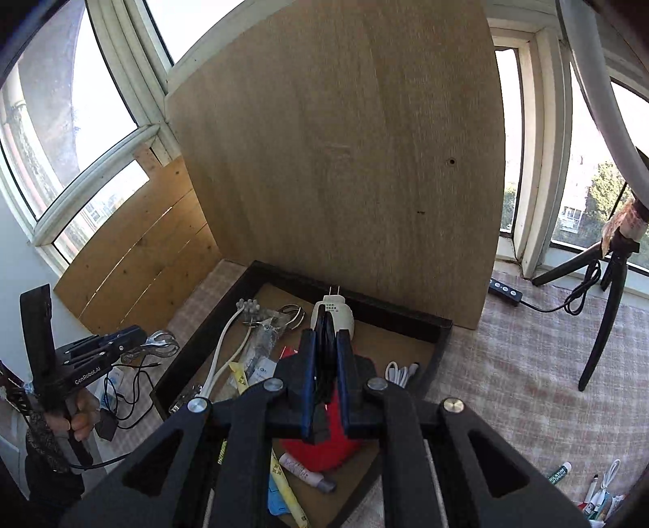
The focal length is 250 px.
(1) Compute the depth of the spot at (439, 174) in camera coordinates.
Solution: 20.2 cm
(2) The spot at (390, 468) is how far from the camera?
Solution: 4.1 cm
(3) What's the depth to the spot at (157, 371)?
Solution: 40.8 cm
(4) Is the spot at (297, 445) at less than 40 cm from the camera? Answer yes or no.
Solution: yes
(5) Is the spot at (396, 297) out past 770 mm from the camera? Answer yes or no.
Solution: no
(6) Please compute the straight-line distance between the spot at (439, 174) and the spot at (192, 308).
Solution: 53.5 cm
